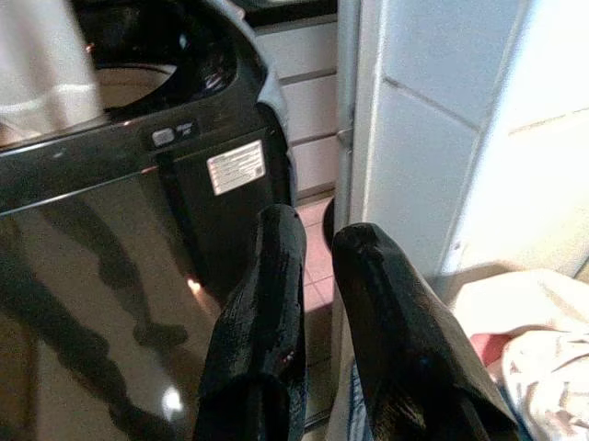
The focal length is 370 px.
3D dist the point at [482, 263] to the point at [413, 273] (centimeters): 26.9
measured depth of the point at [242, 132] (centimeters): 36.4
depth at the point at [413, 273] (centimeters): 7.4
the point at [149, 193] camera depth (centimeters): 35.6
